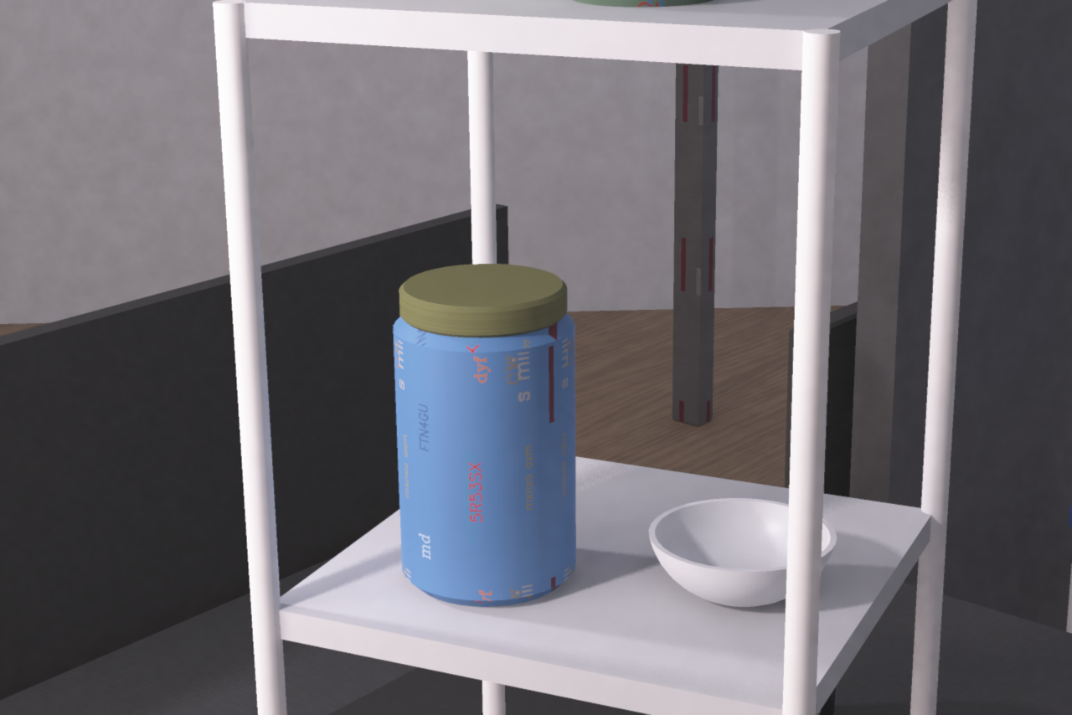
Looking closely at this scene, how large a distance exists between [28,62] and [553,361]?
12.292 ft

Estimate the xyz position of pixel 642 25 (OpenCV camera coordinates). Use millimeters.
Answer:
(42, -131, 752)

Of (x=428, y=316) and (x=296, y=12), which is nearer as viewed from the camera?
(x=296, y=12)

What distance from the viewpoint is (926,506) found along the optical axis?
1017 millimetres

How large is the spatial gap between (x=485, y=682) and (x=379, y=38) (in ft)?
1.632

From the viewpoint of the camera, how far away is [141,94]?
14.472 feet

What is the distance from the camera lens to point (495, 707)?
117.3 cm

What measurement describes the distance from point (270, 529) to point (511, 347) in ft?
0.475

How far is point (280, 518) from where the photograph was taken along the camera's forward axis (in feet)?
5.653

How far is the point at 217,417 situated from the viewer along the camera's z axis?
1.641 m

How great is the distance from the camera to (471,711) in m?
1.445

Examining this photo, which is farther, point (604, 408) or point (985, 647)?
point (604, 408)

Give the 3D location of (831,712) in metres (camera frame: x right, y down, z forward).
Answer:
(0.213, 0.256, 1.376)

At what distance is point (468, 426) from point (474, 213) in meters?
0.230

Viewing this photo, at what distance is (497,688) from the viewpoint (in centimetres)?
117.0

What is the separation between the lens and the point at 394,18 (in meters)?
0.797

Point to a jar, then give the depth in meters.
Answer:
(486, 433), 0.881 meters

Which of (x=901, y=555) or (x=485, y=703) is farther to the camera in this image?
(x=485, y=703)
